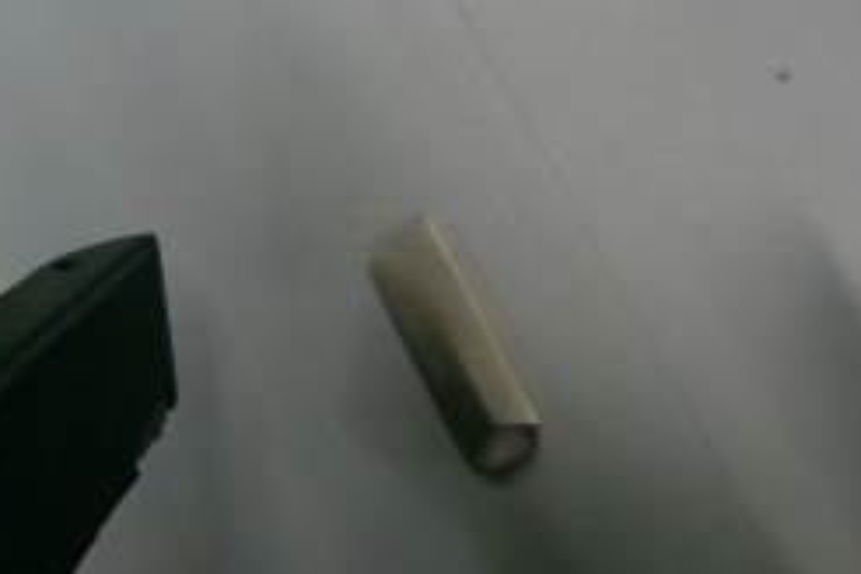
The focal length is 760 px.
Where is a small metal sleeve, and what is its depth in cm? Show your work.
Position in the image: (456, 337)
Opposite edges: (393, 231), (517, 466)
Span in the image = sqrt((517 - 393)^2 + (466 - 231)^2) = 266 px
Physical span: about 4.0 cm
Depth = focal length * physical span / span in the image = 760 * 4.0 / 266 = 11.4 cm
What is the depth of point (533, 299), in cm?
11.7
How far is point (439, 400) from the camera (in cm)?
11.4
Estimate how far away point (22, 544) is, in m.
0.063
